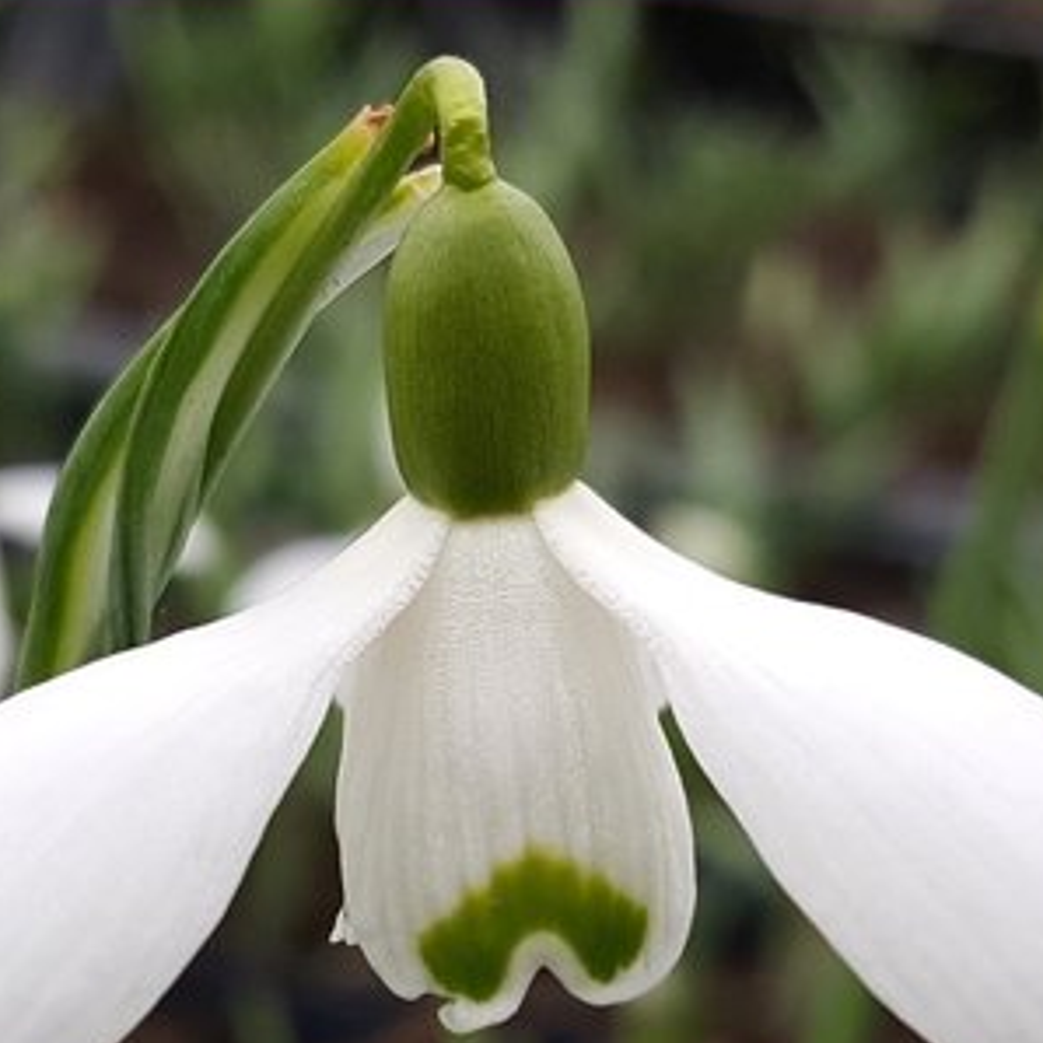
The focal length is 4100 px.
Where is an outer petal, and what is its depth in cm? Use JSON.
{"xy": [992, 869], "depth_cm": 9.2}
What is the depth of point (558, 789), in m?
0.10
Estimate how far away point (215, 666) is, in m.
0.10
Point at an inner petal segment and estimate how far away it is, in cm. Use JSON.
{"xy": [509, 792], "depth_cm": 10.0}
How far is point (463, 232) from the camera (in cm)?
9.8
